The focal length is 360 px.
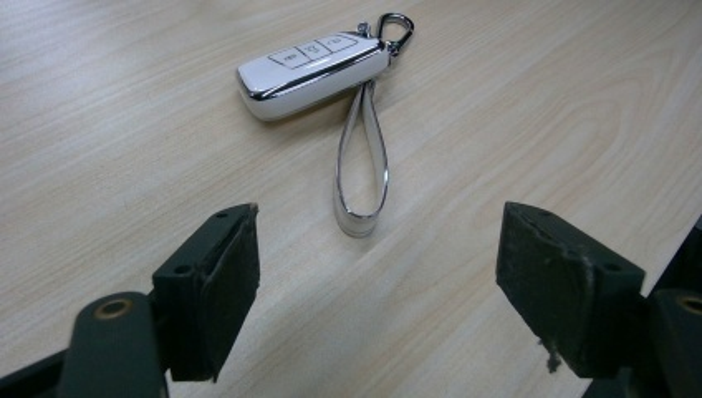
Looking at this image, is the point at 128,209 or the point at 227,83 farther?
the point at 227,83

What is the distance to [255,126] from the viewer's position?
167 mm

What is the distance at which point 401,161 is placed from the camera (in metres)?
0.165

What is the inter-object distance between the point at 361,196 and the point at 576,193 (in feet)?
0.332

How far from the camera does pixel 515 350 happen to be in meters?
0.128

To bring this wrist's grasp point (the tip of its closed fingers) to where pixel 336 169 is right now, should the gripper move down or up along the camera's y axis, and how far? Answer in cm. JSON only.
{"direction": "up", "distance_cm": 1.9}

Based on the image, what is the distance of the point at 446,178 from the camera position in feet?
0.535

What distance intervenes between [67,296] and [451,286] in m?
0.137

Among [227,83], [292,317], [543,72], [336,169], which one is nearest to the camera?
[292,317]

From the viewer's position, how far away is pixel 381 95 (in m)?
0.186

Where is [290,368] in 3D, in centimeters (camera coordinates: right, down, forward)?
(-2.0, 5.6, 11.8)

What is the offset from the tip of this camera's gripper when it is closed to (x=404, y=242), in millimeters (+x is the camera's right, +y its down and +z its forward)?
(12, 10, 32)

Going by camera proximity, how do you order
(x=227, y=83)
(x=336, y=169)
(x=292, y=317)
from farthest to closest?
(x=227, y=83) → (x=336, y=169) → (x=292, y=317)

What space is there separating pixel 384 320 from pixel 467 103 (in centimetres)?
12.2

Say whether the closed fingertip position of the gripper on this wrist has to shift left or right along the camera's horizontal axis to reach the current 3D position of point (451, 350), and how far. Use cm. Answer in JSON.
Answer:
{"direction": "right", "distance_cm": 2.6}

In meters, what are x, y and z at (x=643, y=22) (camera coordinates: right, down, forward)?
(0.202, -0.123, 0.247)

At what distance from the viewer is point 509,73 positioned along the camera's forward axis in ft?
0.673

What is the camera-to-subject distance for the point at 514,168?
170 millimetres

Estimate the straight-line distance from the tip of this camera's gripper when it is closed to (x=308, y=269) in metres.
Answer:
0.039

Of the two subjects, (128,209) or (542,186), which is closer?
(128,209)

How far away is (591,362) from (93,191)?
17.0cm

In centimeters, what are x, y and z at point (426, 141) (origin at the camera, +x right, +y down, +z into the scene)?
(3.6, -2.8, 17.3)

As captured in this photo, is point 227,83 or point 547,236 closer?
point 547,236

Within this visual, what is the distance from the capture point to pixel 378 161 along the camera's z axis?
159 mm

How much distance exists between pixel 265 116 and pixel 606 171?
6.50 inches

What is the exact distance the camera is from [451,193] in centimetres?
15.9
